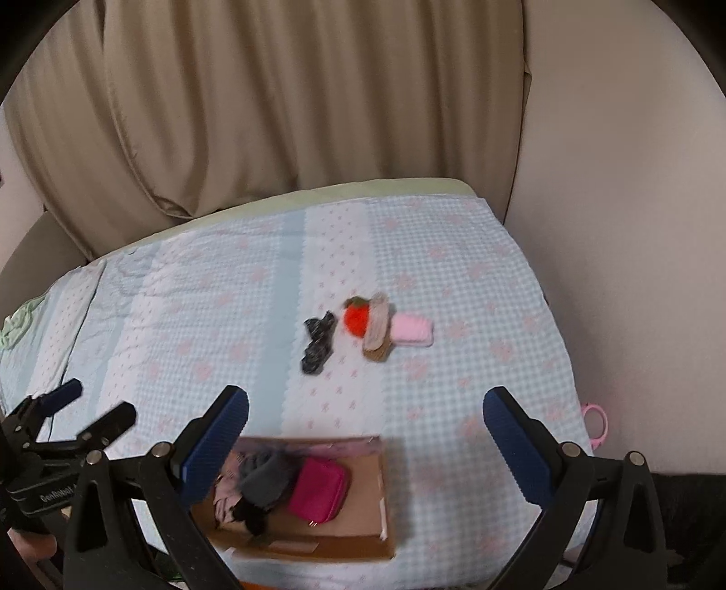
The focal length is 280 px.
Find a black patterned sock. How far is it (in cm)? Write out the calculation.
Position in the image: (318, 343)
Edge pixels: (316, 375), (320, 318)
Apparent size = √((320 - 316)² + (375 - 318)²) = 57 px
Real size ≈ 10.2 cm
Depth = focal length · real size / apparent size = 280 · 10.2 / 57 = 50.1 cm
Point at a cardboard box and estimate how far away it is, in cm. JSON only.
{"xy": [363, 545], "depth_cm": 26.7}
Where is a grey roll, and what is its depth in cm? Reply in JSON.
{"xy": [263, 481], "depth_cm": 31.3}
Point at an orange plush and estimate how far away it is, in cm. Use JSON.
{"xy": [359, 318], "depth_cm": 48.6}
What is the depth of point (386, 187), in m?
0.811
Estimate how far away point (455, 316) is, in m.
0.513
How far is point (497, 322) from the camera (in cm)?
49.2
